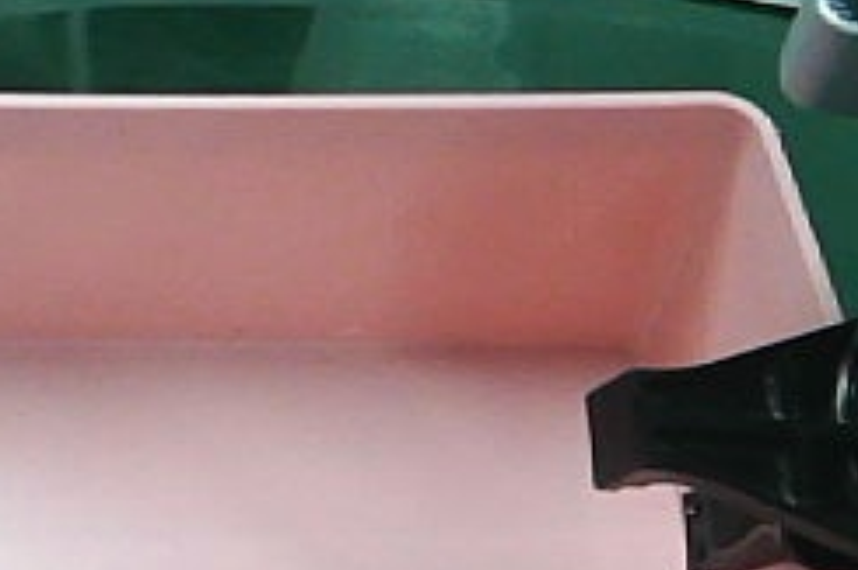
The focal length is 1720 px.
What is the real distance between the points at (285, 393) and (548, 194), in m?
0.098
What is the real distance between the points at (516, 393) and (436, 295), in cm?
3.8
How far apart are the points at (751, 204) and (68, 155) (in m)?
0.176
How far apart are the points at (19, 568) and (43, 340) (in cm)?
7.4
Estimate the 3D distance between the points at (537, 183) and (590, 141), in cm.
1.9
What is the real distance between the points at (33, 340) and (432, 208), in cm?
12.5
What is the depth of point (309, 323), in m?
0.505
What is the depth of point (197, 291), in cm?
49.6
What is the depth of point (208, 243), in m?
0.478
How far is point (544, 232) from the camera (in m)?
0.476
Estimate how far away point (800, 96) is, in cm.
34.6
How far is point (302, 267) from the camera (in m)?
0.487
